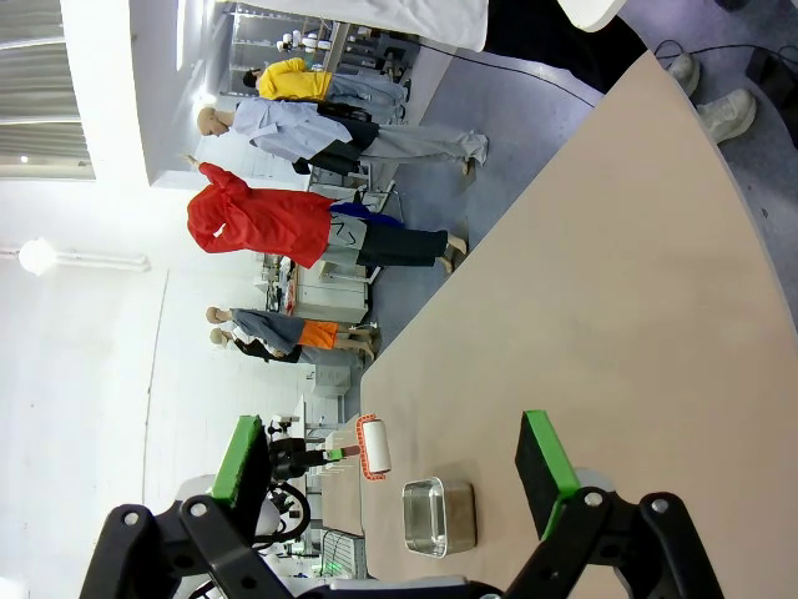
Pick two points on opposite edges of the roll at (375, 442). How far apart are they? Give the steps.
Actual span: about 10.3 cm
Opposite edges: (372, 421), (380, 472)
Apparent span = sqrt((380 - 372)^2 + (472 - 421)^2) = 52 px
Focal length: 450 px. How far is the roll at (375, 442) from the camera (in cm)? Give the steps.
Depth = focal length * actual span / apparent span = 450 * 10.3 / 52 = 89.1 cm
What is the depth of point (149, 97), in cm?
292.7
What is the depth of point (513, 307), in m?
0.610
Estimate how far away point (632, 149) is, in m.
0.409
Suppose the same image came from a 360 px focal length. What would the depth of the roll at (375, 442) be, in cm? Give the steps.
Depth = focal length * actual span / apparent span = 360 * 10.3 / 52 = 71.3 cm
